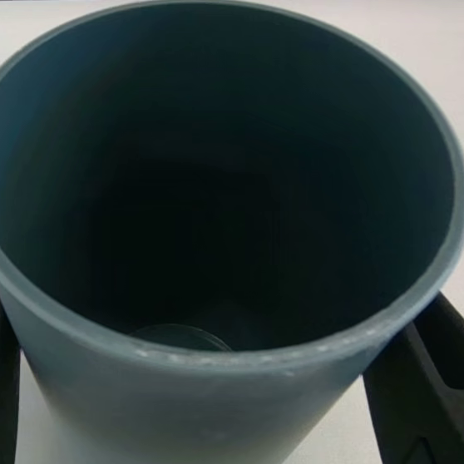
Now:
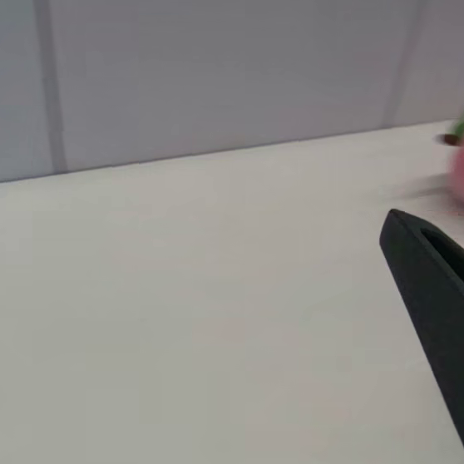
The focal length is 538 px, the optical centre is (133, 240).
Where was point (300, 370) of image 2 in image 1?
out of view
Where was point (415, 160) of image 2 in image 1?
out of view
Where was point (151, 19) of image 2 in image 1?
out of view
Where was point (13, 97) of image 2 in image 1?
out of view
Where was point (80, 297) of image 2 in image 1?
hidden
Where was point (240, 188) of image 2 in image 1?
[456, 92]
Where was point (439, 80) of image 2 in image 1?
out of view
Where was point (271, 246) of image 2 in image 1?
out of view
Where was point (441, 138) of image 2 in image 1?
out of view
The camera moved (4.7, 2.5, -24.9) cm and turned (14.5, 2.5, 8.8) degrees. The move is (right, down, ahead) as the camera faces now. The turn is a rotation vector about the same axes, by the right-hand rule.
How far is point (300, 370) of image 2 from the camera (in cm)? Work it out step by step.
Match in image 1: out of view, so can't triangulate
Depth ≈ 38.6 cm
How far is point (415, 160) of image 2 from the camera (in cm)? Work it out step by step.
Match in image 1: out of view, so can't triangulate
Depth ≈ 61.5 cm
